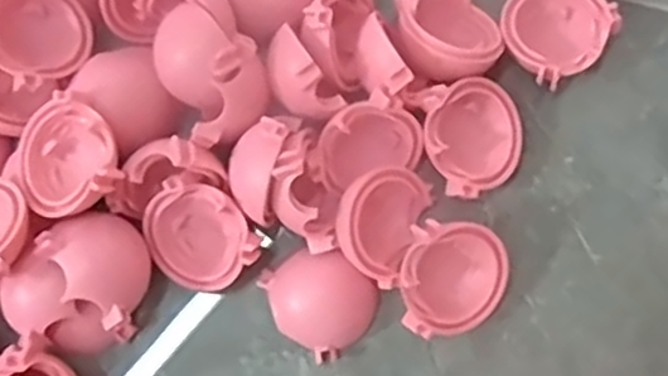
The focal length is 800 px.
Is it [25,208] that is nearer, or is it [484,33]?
[25,208]

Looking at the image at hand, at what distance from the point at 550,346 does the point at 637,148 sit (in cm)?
6.2

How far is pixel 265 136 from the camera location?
0.20 meters

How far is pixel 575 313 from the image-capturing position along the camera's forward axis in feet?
0.73

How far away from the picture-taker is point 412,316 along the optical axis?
211 mm

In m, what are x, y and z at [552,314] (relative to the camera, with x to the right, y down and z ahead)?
(0.060, 0.035, 0.222)

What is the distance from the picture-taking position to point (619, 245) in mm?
225

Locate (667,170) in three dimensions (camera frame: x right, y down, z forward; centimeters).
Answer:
(9.5, -0.5, 22.9)

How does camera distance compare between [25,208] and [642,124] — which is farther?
[642,124]

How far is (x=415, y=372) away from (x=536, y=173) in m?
0.07

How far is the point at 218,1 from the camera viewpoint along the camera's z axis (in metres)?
0.22

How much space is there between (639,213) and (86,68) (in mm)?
159

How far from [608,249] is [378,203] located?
0.07 meters

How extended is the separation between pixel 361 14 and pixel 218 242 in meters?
0.08

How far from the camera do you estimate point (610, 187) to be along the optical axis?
22.9 cm

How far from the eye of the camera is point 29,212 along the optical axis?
0.20m

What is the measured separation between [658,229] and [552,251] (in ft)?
0.10

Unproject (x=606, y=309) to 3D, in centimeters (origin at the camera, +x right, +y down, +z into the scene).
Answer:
(7.4, 3.3, 22.2)

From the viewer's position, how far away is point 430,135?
0.704 ft

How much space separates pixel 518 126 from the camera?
223 millimetres

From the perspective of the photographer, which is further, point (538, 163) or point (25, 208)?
point (538, 163)
